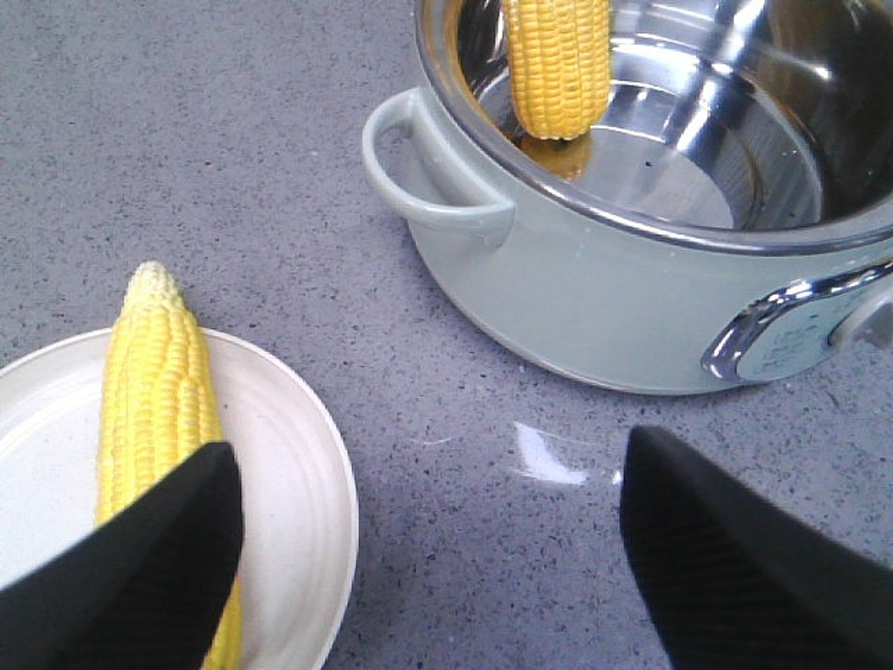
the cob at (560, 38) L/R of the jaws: right
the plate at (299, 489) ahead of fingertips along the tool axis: 16 cm
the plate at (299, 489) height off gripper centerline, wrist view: down: 12 cm
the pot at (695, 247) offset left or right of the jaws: right: 9 cm
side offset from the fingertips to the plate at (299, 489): left: 6 cm
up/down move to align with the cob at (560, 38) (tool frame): up: 7 cm
